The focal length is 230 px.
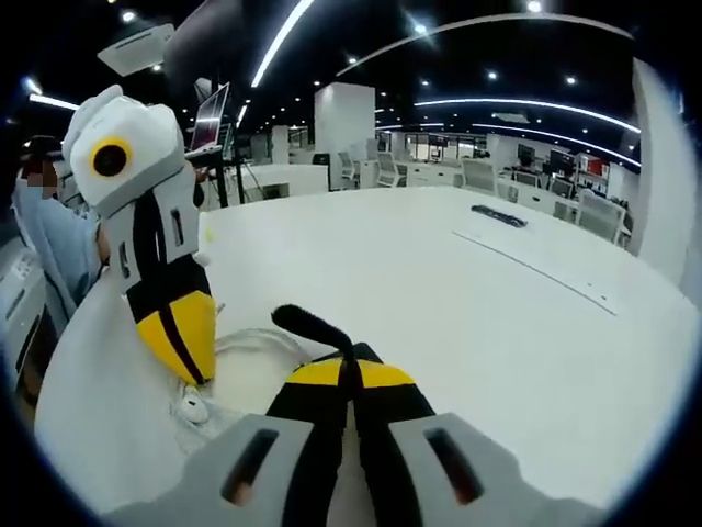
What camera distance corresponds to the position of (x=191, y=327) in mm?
119

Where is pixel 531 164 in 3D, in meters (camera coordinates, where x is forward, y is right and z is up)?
(3.156, 3.504, 1.915)

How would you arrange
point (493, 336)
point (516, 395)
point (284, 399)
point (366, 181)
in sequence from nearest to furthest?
point (284, 399), point (516, 395), point (493, 336), point (366, 181)

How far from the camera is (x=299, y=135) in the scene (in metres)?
5.239

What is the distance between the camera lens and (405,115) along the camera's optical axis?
5050 mm

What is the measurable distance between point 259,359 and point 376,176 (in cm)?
402.9

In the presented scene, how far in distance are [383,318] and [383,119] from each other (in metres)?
6.353

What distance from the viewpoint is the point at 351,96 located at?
4257 mm

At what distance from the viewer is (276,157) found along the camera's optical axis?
5214 millimetres

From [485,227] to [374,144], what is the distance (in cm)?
419.9

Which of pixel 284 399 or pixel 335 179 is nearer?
pixel 284 399

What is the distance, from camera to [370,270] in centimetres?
25.6

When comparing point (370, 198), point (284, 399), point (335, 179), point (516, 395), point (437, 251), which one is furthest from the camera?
point (335, 179)

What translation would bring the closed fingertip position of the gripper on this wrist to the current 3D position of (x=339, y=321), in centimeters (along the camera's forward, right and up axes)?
(5.3, -2.0, 0.9)

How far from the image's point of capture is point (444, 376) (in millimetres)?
128

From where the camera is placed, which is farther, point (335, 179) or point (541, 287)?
point (335, 179)

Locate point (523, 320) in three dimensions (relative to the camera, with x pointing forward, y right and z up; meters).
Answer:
(0.166, 0.161, -0.053)

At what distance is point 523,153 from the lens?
3.476 metres

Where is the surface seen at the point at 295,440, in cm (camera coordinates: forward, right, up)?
(5.1, -1.6, -5.1)

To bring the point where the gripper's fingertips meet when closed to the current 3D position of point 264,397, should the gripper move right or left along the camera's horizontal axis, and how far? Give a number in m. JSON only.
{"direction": "left", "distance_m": 0.063}

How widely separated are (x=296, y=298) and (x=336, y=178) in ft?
16.265

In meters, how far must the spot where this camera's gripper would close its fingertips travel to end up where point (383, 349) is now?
0.028

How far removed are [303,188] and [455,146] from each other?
4.695 meters

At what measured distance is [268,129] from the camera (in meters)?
5.082

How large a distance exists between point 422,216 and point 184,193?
0.430 meters

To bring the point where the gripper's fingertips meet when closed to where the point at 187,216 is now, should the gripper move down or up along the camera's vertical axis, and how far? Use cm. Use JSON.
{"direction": "up", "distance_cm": 8.8}
